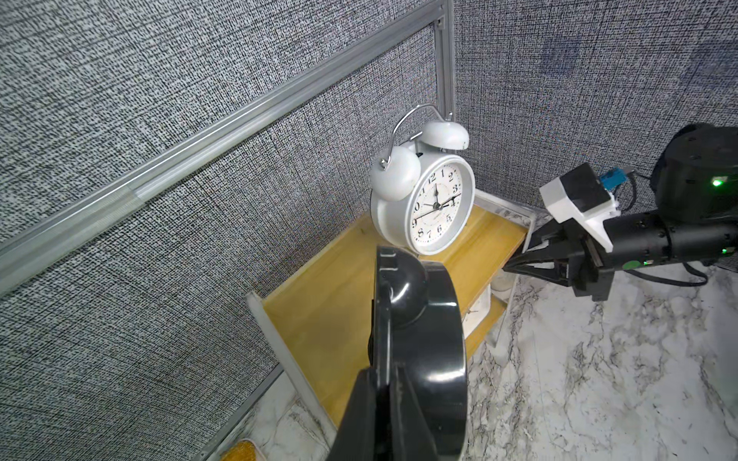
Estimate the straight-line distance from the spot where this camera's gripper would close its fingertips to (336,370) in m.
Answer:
0.173

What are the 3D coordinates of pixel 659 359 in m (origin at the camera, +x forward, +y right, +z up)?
(0.468, 0.513, -0.213)

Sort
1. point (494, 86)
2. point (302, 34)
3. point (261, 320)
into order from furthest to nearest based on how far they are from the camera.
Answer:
point (494, 86)
point (302, 34)
point (261, 320)

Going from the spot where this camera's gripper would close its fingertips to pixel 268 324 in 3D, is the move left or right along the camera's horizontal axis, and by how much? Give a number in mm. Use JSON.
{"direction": "left", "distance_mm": 122}

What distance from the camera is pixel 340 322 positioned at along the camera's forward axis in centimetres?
27.9

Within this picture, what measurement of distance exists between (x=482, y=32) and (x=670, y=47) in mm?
341

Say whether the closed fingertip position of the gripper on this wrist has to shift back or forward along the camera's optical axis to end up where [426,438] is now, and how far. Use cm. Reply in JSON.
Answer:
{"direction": "back", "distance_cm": 3.2}

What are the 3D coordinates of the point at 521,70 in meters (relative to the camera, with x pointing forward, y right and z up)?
(0.608, 0.339, 0.364)

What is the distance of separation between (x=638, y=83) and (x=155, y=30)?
802mm

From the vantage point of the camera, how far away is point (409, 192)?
238 millimetres

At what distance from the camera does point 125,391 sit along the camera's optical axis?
0.434 meters

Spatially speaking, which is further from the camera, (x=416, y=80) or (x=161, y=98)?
(x=416, y=80)

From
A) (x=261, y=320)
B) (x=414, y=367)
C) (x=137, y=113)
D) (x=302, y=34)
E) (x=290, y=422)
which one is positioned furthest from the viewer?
(x=290, y=422)

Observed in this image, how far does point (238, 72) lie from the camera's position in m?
0.405

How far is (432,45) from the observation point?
2.207 ft

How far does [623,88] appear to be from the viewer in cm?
51.4

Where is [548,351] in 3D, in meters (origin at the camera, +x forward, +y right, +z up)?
(0.514, 0.340, -0.218)

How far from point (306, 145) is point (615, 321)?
71.0cm

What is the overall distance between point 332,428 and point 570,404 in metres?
0.464

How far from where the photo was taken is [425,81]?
706mm

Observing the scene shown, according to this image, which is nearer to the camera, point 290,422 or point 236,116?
point 236,116

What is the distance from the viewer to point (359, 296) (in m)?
0.295

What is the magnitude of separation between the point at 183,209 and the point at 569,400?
729 mm

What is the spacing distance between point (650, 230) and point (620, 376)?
35.1 cm

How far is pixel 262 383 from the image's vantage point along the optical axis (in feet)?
2.032

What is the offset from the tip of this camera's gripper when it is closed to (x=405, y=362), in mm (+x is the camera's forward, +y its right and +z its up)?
(2, 10, 5)

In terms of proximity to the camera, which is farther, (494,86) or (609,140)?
(494,86)
